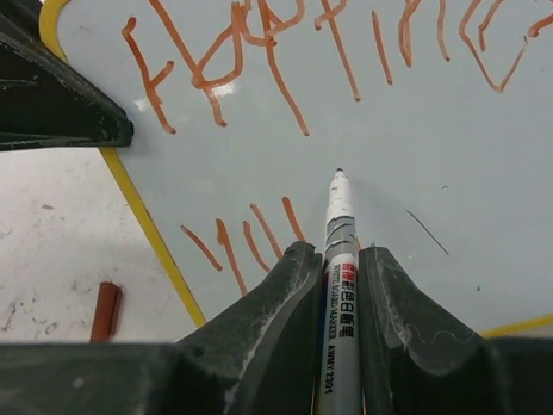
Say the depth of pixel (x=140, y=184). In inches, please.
I'd estimate 8.9 in.
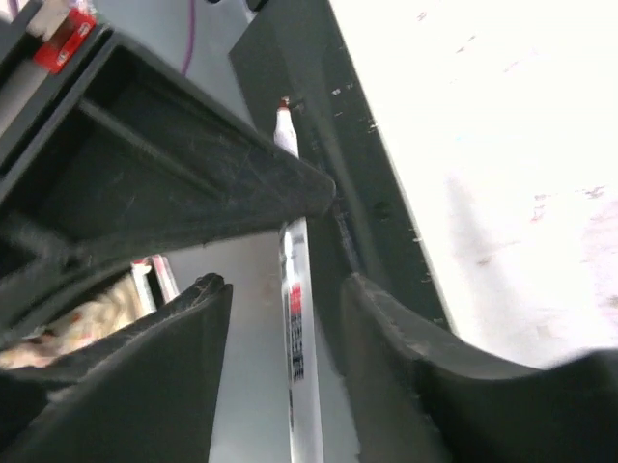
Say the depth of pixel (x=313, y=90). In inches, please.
I'd estimate 13.3 in.
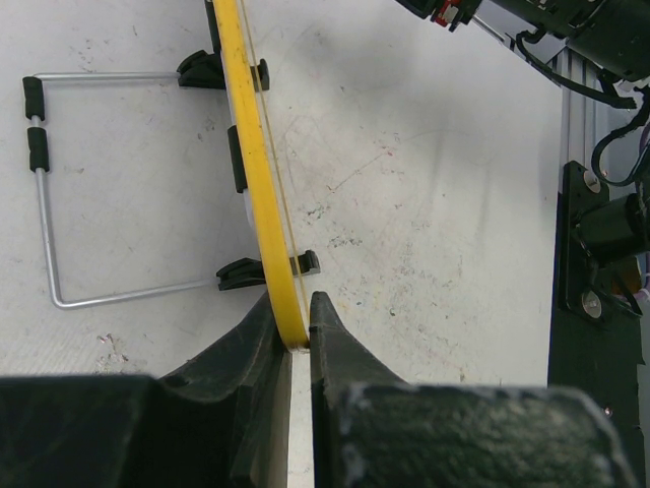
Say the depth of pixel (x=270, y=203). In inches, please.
I'd estimate 3.9 in.
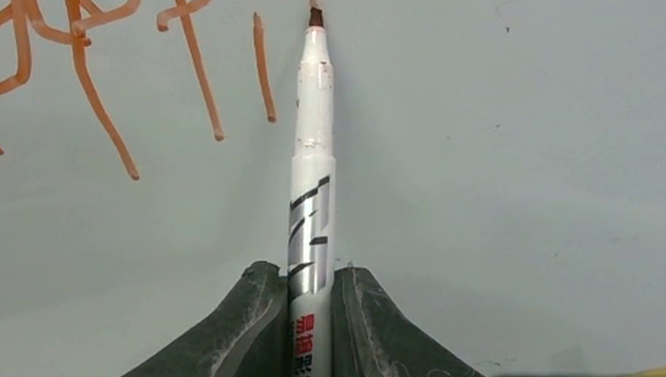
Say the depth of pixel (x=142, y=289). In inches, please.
I'd estimate 7.3 in.
